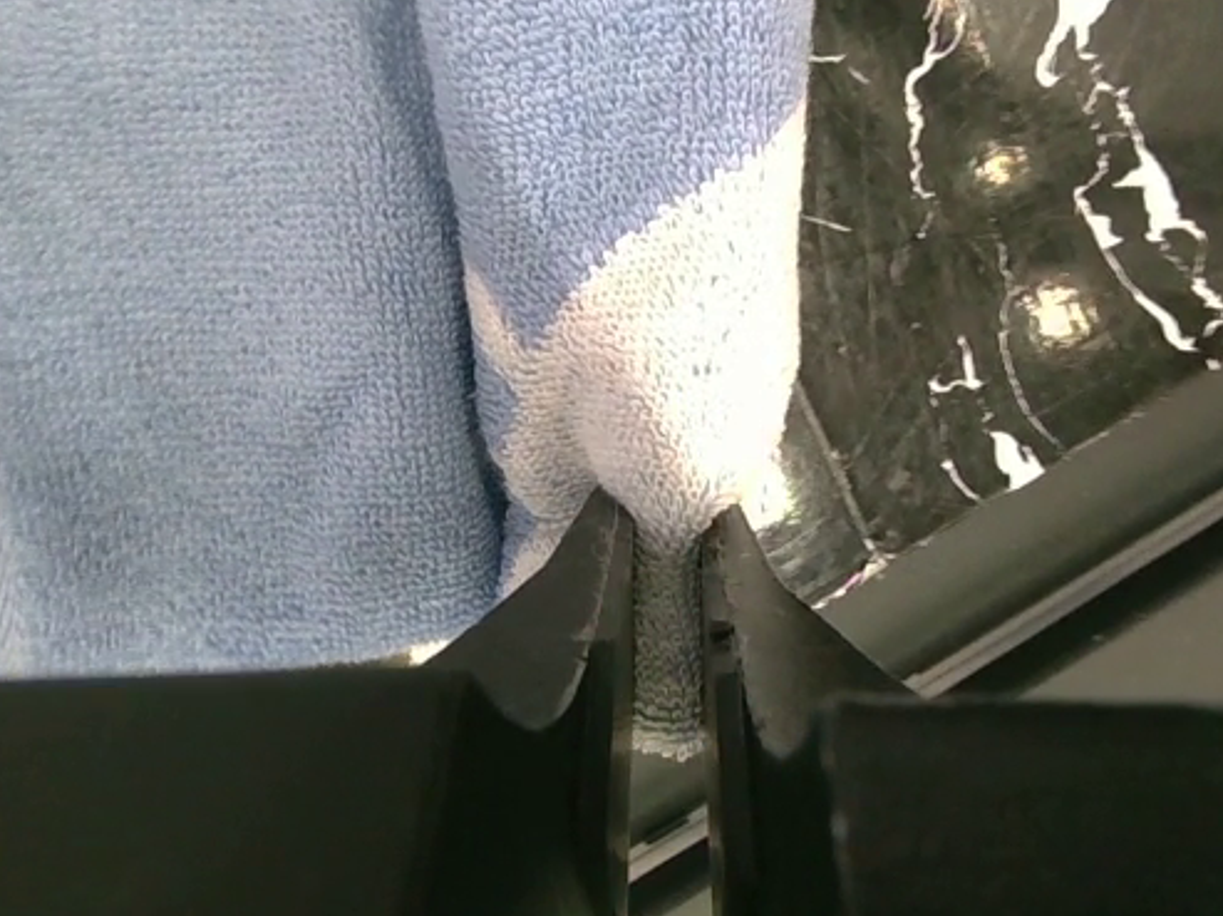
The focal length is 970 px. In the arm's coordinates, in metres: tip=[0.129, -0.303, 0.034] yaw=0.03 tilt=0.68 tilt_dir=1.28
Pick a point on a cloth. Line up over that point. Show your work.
Cloth: at (348, 140)
Going straight down, the gripper lands at: (673, 524)
Gap right in the image ≈ -0.046 m
Gap up in the image ≈ 0.057 m
Image right, in the arm's axes = (cos(yaw), sin(yaw)) = (cos(0.03), sin(0.03)) = (1.000, 0.030)
Image up, in the arm's axes = (-sin(yaw), cos(yaw)) = (-0.030, 1.000)
Move = gap right × image right + gap up × image up = -0.046 × (1.000, 0.030) + 0.057 × (-0.030, 1.000) = (-0.048, 0.056) m
New position = tip + move = (0.129, -0.303) + (-0.048, 0.056) = (0.081, -0.247) m
Length of the move = √((-0.048)² + 0.056²) = 0.074 m
Lined up before moving (within 0.02 m)? 0.074 ≥ 0.02, so no
